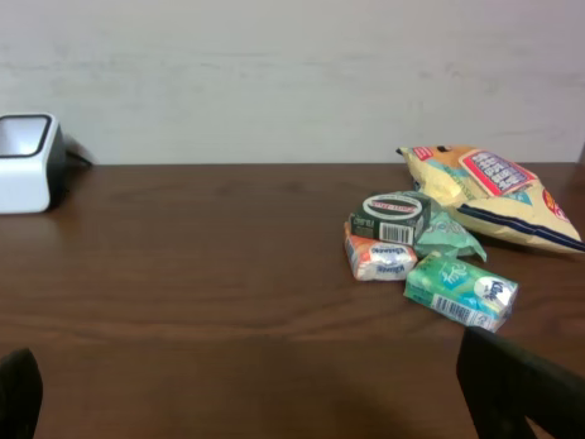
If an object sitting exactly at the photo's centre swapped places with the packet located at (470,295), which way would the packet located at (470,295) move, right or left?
Left
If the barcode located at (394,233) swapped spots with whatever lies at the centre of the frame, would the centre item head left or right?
Right
